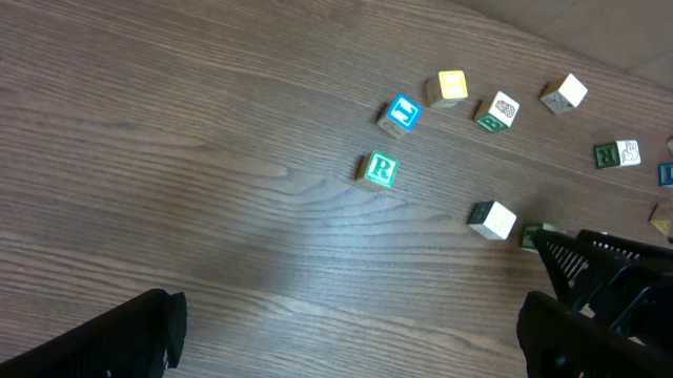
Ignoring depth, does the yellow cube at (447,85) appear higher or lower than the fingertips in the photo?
Higher
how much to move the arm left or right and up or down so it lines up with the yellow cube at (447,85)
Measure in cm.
11.7cm to the right, 1.3cm up
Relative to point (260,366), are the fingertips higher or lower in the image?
Higher
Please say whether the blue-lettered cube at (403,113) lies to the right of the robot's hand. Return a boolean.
True
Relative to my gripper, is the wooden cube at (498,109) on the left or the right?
Right
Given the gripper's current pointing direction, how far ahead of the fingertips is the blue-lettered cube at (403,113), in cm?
27.3cm
